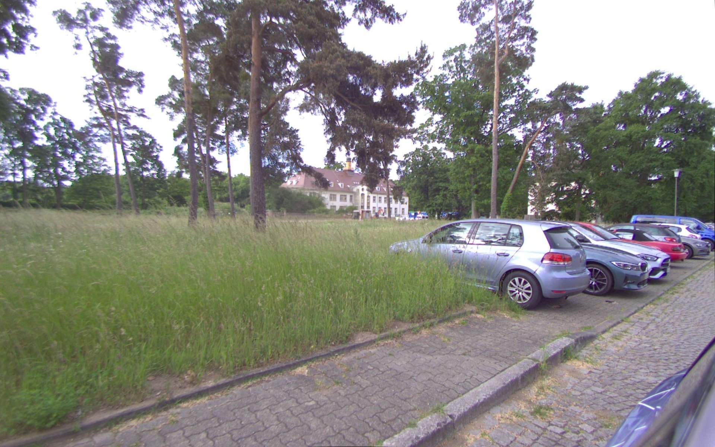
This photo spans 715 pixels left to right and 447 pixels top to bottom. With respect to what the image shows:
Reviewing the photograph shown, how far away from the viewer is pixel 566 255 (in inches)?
239

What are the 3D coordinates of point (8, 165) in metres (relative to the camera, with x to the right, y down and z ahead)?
(-68.17, -10.32, 73.15)

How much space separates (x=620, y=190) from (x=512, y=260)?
206 ft

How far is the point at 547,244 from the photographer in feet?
20.0

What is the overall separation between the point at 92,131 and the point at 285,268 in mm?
52014

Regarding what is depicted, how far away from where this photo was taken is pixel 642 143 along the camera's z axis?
216 ft

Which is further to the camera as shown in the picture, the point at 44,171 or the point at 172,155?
the point at 44,171

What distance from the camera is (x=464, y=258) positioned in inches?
248

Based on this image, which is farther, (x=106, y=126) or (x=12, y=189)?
(x=12, y=189)

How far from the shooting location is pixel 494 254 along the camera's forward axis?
657 centimetres

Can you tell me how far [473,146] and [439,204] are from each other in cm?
2573

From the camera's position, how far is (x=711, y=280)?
9638mm

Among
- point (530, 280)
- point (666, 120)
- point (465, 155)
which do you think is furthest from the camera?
point (666, 120)

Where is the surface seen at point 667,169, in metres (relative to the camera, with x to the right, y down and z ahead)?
(49.22, -7.44, 57.72)

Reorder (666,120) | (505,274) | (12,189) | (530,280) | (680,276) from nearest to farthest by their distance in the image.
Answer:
1. (530,280)
2. (505,274)
3. (680,276)
4. (666,120)
5. (12,189)

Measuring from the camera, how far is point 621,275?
24.2 ft

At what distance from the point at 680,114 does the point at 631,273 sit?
79.8m

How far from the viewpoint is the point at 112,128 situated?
4709 centimetres

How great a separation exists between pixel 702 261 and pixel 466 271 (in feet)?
44.8

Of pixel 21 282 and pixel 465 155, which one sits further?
pixel 465 155

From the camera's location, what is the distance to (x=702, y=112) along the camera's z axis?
5784 cm

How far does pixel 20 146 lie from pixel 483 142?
9302cm

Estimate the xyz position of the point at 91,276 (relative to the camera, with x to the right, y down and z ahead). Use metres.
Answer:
(-2.24, 0.47, 3.16)
